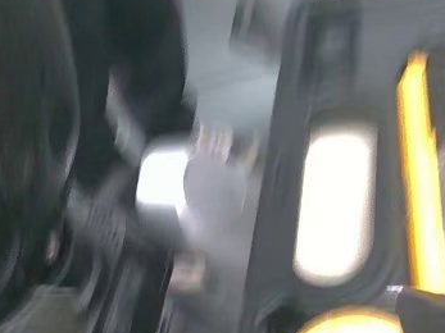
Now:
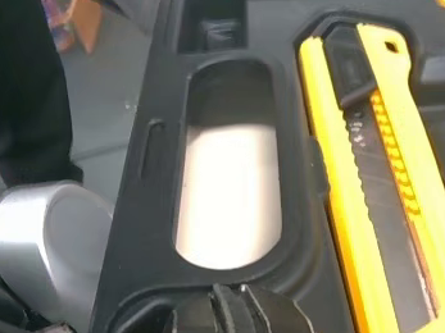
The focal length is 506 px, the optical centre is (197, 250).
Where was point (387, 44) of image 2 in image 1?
out of view
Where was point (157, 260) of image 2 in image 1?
[283, 270]
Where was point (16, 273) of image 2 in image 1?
[157, 229]
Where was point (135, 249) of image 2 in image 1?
[268, 261]
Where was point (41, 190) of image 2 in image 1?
[175, 158]
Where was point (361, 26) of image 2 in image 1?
out of view
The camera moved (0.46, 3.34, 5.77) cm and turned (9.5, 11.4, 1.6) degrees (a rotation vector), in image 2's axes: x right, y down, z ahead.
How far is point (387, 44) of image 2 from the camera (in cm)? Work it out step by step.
Same point in image 1: out of view, so can't triangulate
Depth by eye ≈ 16.6 cm
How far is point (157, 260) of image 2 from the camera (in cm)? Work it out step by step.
Same point in image 1: (283, 270)
Lens distortion: small
With the camera's turn undone = (283, 270) rotated by (-9.5, -11.4, -1.6) degrees = (184, 354)
Shift in y = 354 − 260 = 94 px
Pixels from centre = 354 − 250 = 104 px
Depth = (focal length × move down − pixels from centre × move ahead) / shift = (506 × 3.34 − 104 × 5.77) / 94 = (1690.04 − 600.08) / 94 = 1089.96 / 94 = 11.6 cm
